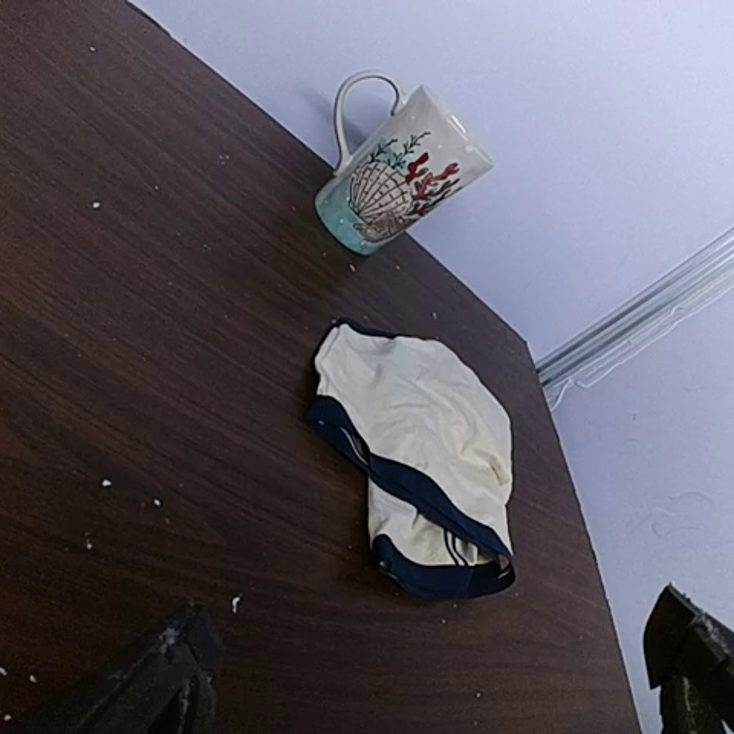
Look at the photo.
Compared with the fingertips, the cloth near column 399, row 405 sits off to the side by 2 cm left.
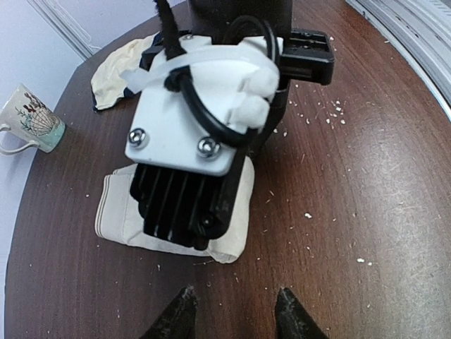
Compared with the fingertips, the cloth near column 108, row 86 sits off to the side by 22 cm left.
